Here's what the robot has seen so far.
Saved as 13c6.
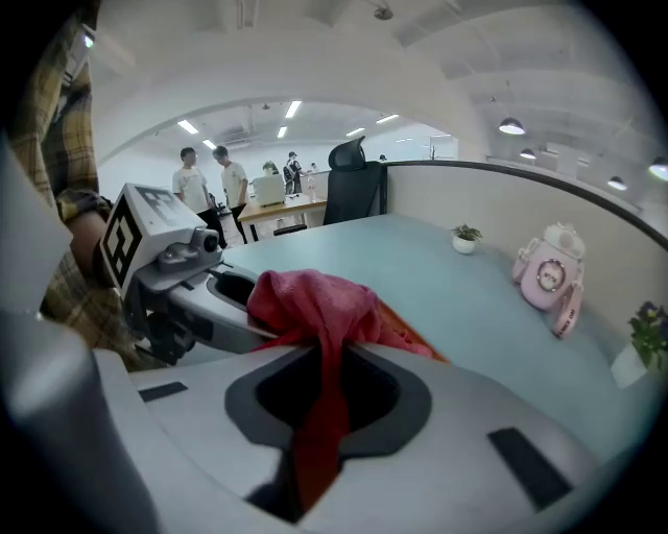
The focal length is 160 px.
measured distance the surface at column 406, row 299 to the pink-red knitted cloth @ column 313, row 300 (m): 0.205
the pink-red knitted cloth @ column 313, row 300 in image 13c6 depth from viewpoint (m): 0.103
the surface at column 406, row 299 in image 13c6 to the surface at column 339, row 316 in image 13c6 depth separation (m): 0.150
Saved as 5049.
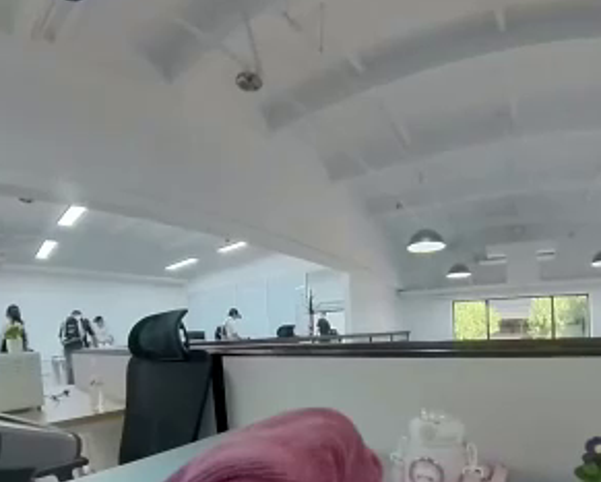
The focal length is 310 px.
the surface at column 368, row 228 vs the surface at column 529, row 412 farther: surface at column 368, row 228
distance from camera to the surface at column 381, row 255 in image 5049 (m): 6.100
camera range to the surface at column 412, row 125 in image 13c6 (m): 3.513
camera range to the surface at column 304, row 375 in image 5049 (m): 0.751
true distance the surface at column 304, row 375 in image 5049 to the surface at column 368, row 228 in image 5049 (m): 5.391
